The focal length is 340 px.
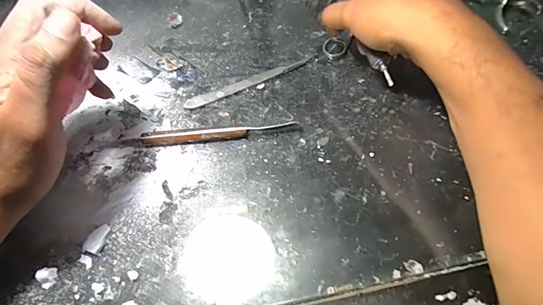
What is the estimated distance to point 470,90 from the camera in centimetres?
20.0

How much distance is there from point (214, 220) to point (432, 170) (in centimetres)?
17.1

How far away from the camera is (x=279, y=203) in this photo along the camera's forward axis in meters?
0.254

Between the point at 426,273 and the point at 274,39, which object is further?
the point at 274,39

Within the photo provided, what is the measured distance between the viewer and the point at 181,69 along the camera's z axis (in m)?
0.344

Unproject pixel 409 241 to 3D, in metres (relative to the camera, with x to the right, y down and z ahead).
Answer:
(0.095, 0.062, 0.233)

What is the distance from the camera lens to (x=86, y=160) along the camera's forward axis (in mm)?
285

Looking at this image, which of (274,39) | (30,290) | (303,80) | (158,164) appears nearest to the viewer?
(30,290)

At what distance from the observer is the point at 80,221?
25.2 cm

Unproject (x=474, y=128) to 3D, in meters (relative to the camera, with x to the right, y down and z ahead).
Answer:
(0.122, -0.015, 0.202)

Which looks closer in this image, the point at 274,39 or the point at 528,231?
the point at 528,231

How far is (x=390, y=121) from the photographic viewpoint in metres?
0.292

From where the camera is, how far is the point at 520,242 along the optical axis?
0.182 meters

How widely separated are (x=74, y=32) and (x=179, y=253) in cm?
15.0

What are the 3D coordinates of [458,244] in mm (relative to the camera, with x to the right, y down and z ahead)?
(127, 63, 229)

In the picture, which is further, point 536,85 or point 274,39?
point 274,39

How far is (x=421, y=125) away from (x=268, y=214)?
0.497ft

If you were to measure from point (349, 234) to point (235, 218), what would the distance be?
0.083 m

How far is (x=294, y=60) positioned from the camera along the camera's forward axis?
1.124ft

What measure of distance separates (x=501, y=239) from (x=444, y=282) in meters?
0.045

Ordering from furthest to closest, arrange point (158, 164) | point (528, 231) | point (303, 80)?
point (303, 80)
point (158, 164)
point (528, 231)

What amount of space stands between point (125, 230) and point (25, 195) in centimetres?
7.1

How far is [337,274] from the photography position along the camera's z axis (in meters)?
0.223
